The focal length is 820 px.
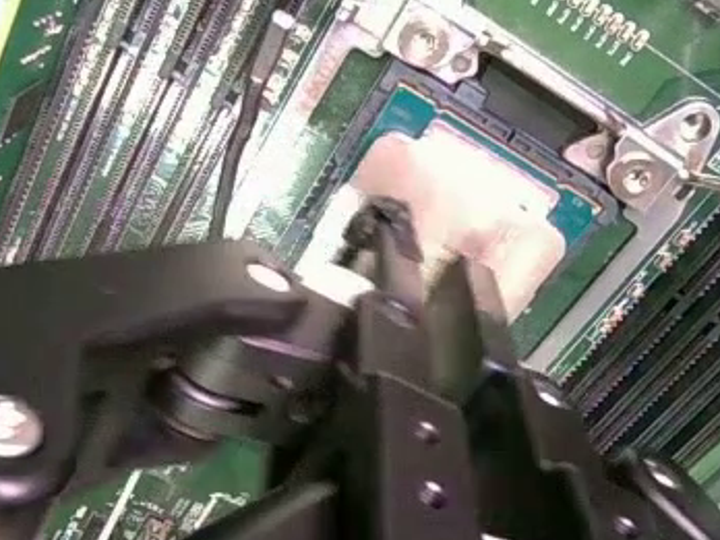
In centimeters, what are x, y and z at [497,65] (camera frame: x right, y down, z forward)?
(2.5, -3.6, 15.0)

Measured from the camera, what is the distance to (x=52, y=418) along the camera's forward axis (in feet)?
0.239

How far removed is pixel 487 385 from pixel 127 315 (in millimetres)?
59

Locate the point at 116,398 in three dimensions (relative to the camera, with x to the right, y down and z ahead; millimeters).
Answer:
(-29, 15, 97)

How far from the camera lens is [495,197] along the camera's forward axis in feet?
0.505

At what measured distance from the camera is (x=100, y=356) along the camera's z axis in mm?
88

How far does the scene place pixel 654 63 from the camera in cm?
15.0

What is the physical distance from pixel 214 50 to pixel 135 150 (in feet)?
0.081

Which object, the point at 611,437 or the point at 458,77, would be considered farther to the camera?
the point at 611,437

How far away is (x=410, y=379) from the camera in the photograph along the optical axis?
0.108 m

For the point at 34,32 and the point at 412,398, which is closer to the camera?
the point at 412,398

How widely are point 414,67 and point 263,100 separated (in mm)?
28

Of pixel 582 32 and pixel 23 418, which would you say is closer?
pixel 23 418

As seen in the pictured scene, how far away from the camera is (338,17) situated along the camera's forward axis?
147 millimetres

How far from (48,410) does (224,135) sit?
9.2 centimetres

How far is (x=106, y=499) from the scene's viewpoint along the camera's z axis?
20.4 cm

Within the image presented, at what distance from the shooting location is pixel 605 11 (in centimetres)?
14.6

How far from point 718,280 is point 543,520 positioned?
0.090m

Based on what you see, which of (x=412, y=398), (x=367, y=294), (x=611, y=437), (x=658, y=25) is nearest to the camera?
(x=412, y=398)

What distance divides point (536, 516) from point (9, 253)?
12.0 centimetres

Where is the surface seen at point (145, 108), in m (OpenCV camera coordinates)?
(-0.040, -0.030, 0.154)

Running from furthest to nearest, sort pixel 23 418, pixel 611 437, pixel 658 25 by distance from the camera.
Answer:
1. pixel 611 437
2. pixel 658 25
3. pixel 23 418

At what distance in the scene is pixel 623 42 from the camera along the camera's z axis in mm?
148
